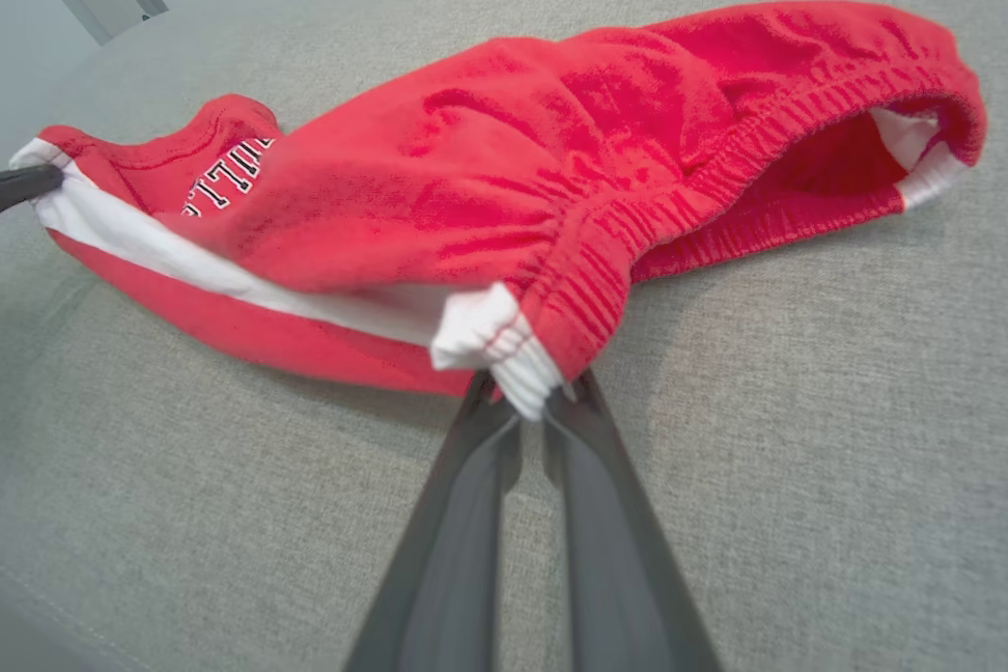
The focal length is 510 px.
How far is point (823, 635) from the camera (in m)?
0.117
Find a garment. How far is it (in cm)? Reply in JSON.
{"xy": [317, 276], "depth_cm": 12.6}
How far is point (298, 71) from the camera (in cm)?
32.2
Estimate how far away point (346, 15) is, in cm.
36.1
